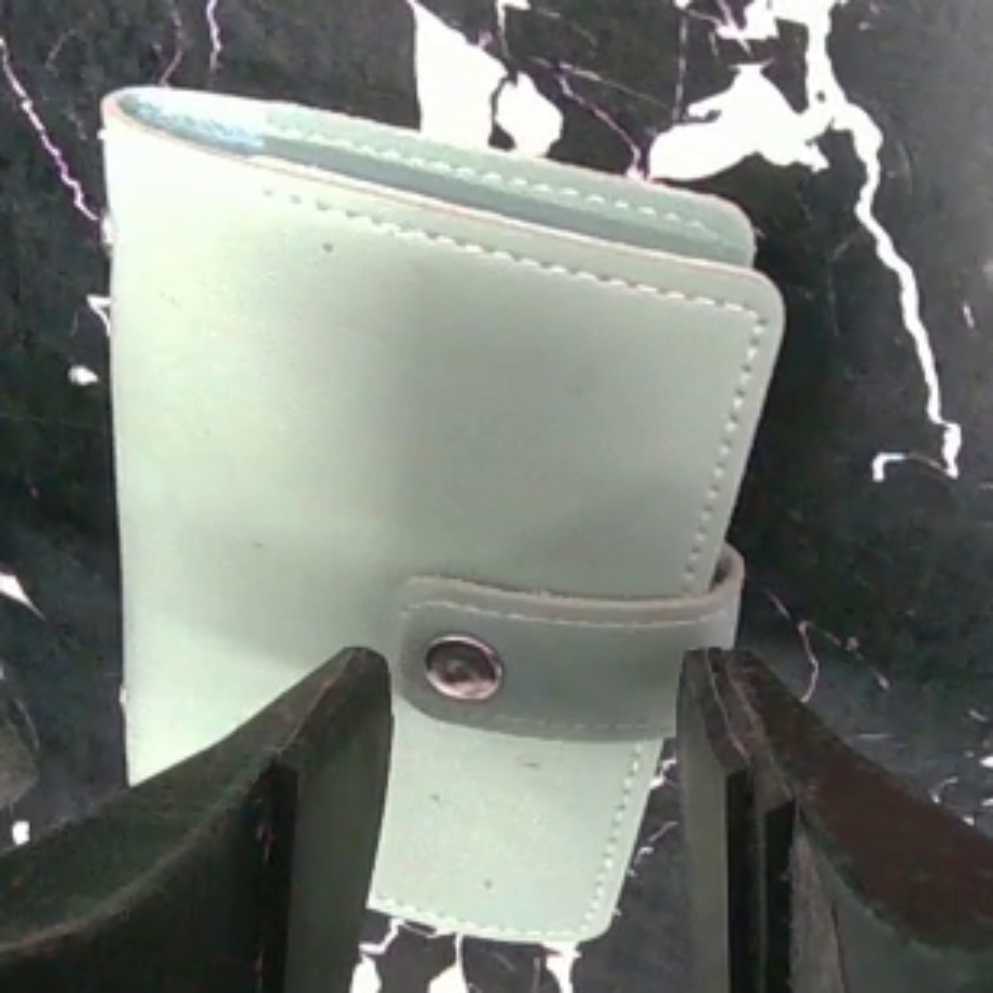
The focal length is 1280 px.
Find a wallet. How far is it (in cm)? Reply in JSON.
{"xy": [438, 389], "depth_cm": 13.9}
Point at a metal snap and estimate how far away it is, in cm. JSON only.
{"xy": [464, 671], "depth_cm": 15.2}
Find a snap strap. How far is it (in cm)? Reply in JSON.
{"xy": [545, 664], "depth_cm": 15.1}
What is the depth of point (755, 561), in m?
0.16
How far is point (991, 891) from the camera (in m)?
0.08
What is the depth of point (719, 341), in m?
0.13
